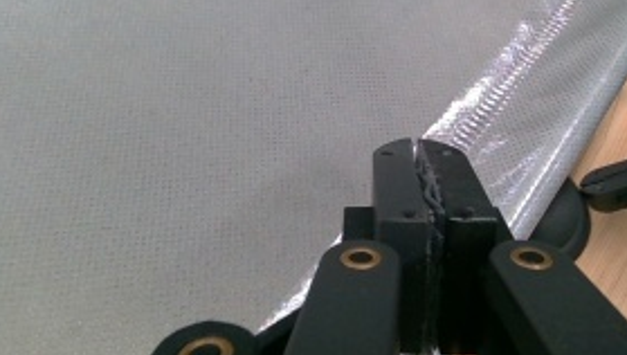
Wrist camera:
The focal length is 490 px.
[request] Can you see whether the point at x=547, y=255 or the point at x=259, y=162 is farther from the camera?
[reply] Looks like the point at x=259, y=162.
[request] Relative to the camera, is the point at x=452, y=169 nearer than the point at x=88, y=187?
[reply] Yes.
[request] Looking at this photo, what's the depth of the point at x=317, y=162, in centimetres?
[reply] 13.5 cm.
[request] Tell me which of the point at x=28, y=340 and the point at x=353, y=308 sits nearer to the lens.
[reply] The point at x=353, y=308, by the look of it.
